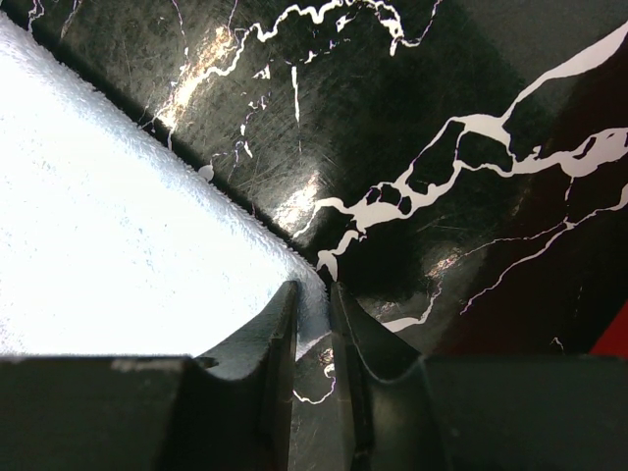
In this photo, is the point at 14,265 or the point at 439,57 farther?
the point at 14,265

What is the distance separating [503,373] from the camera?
3.3 centimetres

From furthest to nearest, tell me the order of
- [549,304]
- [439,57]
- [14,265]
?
1. [14,265]
2. [549,304]
3. [439,57]

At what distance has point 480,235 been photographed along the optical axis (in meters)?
0.135

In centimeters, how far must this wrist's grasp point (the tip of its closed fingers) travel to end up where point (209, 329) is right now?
4.9

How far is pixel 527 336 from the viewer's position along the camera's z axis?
146mm

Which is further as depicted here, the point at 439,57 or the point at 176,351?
the point at 176,351

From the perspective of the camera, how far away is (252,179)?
14.2 centimetres

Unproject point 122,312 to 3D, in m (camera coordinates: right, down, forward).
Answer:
(-0.083, 0.031, 0.162)

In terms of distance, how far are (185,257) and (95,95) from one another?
0.066 metres

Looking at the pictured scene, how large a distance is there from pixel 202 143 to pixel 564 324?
149 millimetres

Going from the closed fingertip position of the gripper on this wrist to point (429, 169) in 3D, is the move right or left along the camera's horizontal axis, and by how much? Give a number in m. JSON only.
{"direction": "right", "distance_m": 0.039}

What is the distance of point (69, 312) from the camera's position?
0.542ft

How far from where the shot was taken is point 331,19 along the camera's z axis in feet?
0.388

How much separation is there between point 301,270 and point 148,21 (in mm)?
101

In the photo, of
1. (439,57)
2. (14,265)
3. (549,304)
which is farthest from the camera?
(14,265)

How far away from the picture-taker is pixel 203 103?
13.4 cm

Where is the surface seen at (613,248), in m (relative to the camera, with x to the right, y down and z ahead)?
(0.100, 0.003, 0.129)

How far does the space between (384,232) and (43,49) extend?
5.46 inches

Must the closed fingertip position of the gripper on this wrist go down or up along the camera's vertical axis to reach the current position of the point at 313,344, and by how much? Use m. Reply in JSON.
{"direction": "down", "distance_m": 0.025}

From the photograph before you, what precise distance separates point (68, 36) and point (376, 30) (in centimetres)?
10.8

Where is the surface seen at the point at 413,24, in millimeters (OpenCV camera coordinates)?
(29, -65, 115)

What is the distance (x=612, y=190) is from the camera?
0.401 ft

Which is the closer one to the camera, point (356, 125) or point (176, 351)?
point (356, 125)

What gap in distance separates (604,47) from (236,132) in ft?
0.379

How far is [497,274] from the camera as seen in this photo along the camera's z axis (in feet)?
0.456

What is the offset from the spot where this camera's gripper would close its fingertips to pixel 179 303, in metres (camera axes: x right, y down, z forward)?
(-0.055, 0.007, 0.008)
